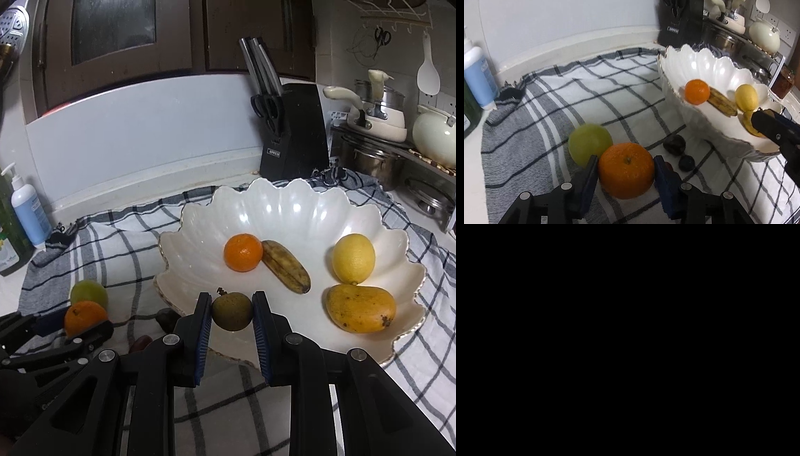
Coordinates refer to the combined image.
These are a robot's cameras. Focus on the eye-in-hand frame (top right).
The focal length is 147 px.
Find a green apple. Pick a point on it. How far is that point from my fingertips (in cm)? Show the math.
Where the fingertips would meet: at (625, 159), depth: about 13.1 cm
Green apple: at (589, 144), depth: about 13.1 cm
Forward = object depth - fingertip depth = 13.1 - 13.1 = 0.0 cm
Right of the fingertips: about -3.3 cm
Down from the fingertips: about -1.4 cm
Straight-line distance = sqrt(forward^2 + right^2 + down^2) = sqrt(0.0^2 + (-3.3)^2 + (-1.4)^2) = 3.6 cm
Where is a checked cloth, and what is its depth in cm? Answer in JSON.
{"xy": [580, 103], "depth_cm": 22.9}
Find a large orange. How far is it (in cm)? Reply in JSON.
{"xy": [626, 170], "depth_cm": 9.6}
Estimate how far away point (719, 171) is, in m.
0.163
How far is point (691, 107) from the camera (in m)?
0.138
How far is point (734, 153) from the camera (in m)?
0.132
